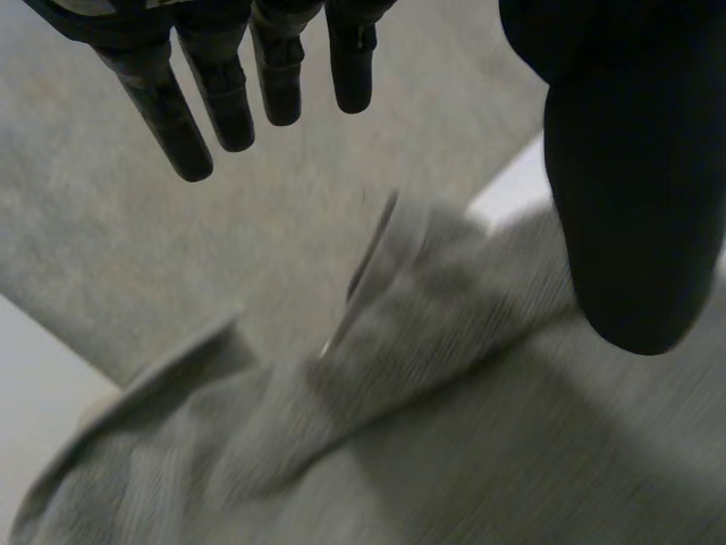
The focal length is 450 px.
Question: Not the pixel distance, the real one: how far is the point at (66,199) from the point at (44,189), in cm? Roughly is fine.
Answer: About 2 cm apart.

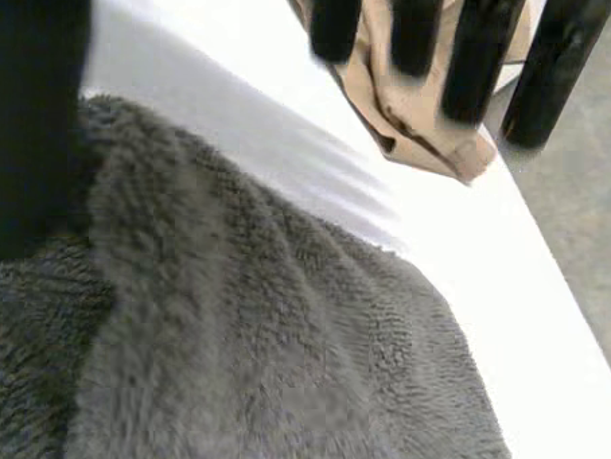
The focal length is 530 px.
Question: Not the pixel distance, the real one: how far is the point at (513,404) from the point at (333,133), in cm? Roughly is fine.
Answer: About 23 cm apart.

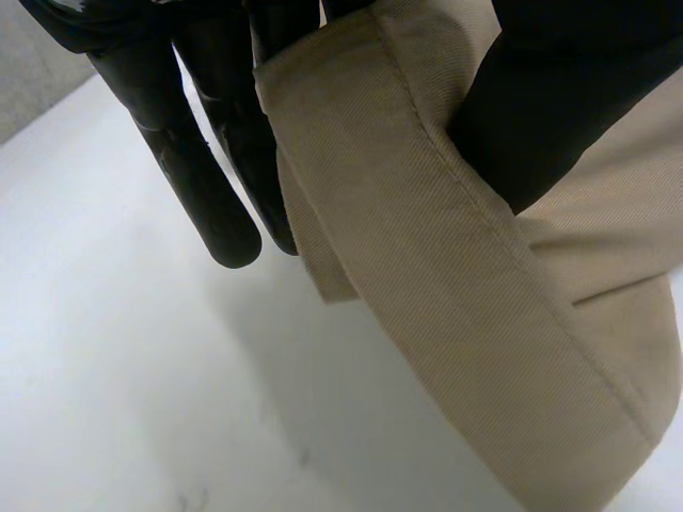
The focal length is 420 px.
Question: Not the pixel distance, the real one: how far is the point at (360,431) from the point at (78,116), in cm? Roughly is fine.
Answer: About 49 cm apart.

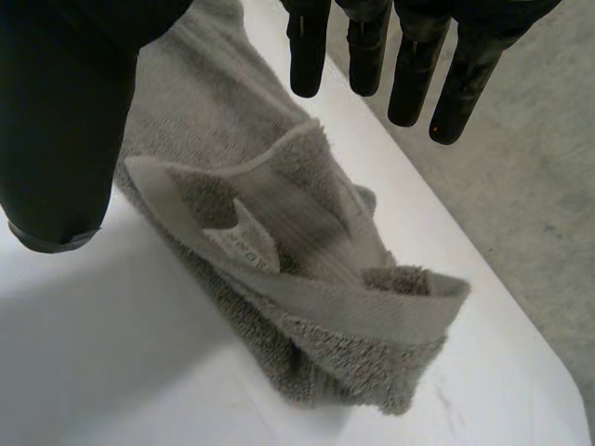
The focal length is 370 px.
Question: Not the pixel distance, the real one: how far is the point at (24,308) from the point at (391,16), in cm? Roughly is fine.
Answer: About 67 cm apart.

